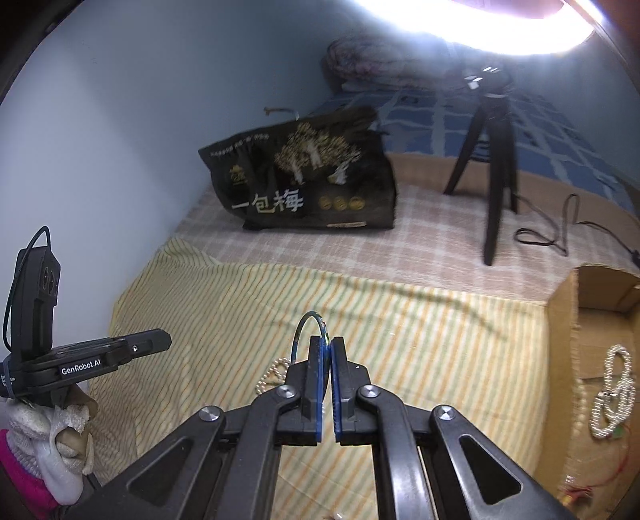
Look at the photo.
* **sensor-to-pixel column 426, row 81 distance:** 24.7 inches
* **pixel column 387, row 301 depth value:** 9.1 inches
* **farther one between pixel column 162, row 151 and pixel column 221, row 329:** pixel column 162, row 151
